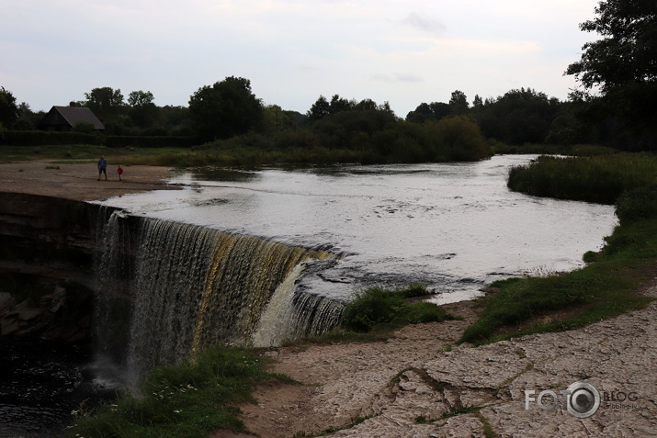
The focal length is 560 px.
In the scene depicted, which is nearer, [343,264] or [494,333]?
[494,333]

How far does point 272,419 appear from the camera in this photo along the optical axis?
5.54 meters

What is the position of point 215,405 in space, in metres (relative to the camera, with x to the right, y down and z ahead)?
(-1.14, 1.89, 5.65)

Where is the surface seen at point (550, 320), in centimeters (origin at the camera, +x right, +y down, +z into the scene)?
(304, 140, 764)

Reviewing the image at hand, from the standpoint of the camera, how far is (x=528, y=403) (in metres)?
4.89

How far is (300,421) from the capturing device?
5488 millimetres

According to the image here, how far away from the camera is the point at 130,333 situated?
17.5 meters

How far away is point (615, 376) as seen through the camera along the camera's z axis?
5301 millimetres

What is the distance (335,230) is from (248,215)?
3.73 meters

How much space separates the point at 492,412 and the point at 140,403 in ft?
11.5

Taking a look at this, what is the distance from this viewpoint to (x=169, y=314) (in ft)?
52.2

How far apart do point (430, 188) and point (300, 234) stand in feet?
48.9

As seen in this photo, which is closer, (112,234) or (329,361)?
(329,361)

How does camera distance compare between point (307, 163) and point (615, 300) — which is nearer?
point (615, 300)

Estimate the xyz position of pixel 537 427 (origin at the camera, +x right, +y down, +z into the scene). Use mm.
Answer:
(1652, 1652, 4422)

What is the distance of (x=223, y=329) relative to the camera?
44.5 feet

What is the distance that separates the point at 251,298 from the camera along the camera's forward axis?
13.2m

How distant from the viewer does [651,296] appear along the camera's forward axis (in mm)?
8305

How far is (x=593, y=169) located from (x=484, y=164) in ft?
84.4

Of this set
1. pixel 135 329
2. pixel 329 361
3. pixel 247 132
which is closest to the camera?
pixel 329 361

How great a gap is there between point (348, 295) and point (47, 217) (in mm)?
14581

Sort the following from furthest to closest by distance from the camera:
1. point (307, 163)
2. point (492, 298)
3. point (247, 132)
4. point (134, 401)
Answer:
point (247, 132) > point (307, 163) > point (492, 298) > point (134, 401)

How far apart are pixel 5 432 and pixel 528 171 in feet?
79.0
